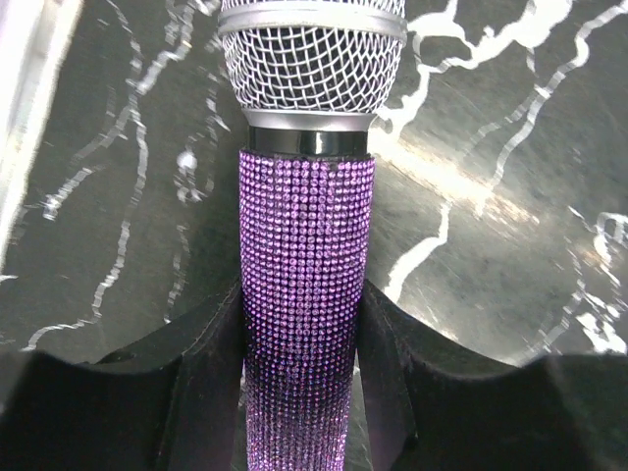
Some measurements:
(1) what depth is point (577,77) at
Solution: Approximately 13.2 centimeters.
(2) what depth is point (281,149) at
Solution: Approximately 10.2 centimeters.
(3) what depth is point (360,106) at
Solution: Approximately 10.0 centimeters.
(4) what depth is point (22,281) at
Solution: Approximately 15.7 centimeters.
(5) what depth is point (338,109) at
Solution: Approximately 9.8 centimeters.
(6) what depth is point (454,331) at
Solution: Approximately 16.0 centimeters.
